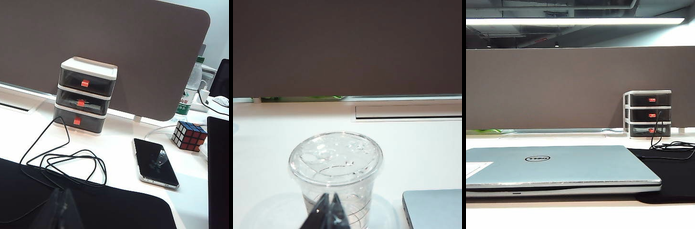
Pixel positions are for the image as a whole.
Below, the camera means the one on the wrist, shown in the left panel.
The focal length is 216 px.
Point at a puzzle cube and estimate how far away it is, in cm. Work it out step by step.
Position in the image: (188, 135)
Endpoints: (184, 149), (194, 123)
Apparent size = √((194 - 184)² + (149 - 123)²) = 28 px
True size ≈ 7.6 cm
Depth = focal length × true size / apparent size = 216 × 7.6 / 28 = 58.6 cm
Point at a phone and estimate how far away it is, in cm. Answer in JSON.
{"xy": [156, 163], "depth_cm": 46.1}
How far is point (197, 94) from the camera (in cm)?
99.7
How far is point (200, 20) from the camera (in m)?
0.556
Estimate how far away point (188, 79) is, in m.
0.620
